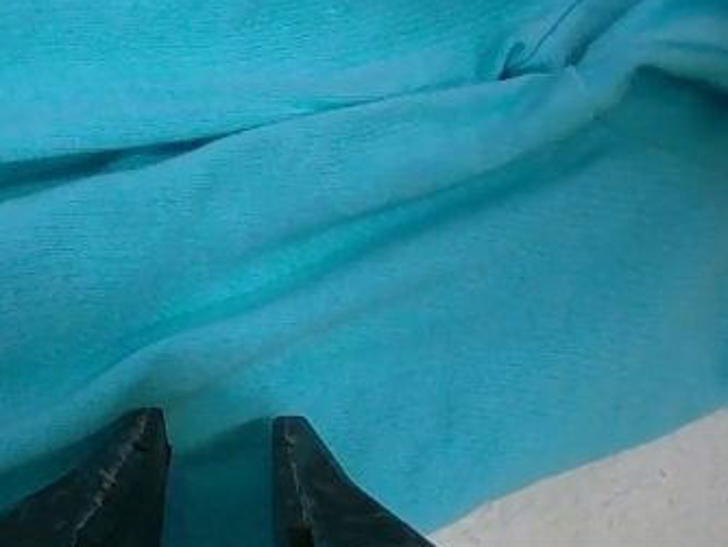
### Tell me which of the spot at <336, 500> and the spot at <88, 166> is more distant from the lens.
spot at <88, 166>

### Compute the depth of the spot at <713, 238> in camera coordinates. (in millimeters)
199

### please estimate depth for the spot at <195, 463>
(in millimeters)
148

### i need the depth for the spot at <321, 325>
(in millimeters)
158

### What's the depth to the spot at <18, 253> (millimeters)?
134

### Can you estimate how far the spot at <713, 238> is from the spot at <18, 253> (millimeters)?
147

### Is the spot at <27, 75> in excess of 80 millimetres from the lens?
yes

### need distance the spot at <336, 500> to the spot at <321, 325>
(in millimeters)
60

